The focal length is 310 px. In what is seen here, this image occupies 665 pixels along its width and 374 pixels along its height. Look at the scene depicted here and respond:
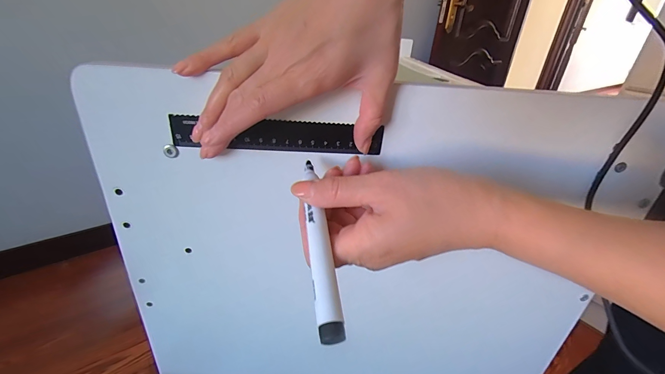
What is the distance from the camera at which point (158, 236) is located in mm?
279

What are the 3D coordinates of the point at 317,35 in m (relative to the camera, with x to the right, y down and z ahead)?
(-0.009, -0.094, 0.193)

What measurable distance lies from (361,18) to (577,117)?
20.0 centimetres

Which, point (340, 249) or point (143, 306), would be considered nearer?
point (340, 249)

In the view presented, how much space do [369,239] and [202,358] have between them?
0.305 m

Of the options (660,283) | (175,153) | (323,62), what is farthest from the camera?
(175,153)

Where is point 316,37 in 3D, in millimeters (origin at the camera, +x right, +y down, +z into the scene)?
(-10, -92, 193)

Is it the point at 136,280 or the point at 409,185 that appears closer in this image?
the point at 409,185

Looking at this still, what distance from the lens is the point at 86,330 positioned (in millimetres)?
873

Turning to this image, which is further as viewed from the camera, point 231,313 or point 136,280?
point 231,313

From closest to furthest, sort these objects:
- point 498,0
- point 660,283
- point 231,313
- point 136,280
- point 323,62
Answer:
point 660,283, point 323,62, point 136,280, point 231,313, point 498,0

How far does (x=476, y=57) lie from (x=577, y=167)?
6.126 ft

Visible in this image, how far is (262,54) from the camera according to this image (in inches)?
8.09

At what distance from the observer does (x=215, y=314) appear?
35.1 cm

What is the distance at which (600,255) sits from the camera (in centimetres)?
14.6

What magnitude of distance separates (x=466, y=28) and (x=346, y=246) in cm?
185.3

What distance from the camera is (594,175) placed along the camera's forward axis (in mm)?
283

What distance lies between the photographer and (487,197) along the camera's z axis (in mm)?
169

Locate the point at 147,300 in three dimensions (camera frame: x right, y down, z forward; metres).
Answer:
(-0.183, 0.112, 0.308)

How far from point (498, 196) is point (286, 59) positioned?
14.9cm

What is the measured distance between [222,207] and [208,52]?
0.462ft

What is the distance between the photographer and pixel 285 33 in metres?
0.200

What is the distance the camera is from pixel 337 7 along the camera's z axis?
19.3cm
